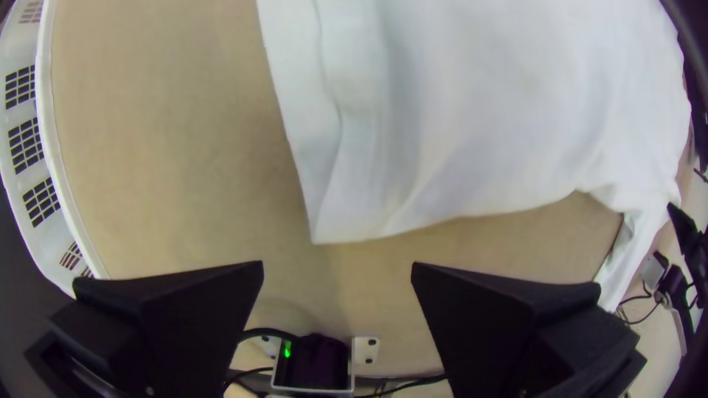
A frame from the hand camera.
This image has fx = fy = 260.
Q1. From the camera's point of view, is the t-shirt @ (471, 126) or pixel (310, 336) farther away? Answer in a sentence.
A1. Between pixel (310, 336) and the t-shirt @ (471, 126), the greater distance from the camera belongs to pixel (310, 336).

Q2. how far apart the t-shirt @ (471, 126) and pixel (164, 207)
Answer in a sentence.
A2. The straight-line distance between the t-shirt @ (471, 126) and pixel (164, 207) is 20.1cm.

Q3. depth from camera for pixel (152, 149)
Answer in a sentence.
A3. The distance from the camera to pixel (152, 149) is 12.9cm.

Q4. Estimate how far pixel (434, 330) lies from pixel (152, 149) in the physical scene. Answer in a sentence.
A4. The distance separating pixel (152, 149) and pixel (434, 330) is roughly 18.3cm.

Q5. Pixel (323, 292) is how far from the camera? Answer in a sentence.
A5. Along the camera's viewing axis, pixel (323, 292) is 18.0cm out.

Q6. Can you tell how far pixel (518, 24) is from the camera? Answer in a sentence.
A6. The camera's distance to pixel (518, 24) comes out to 8.6cm.

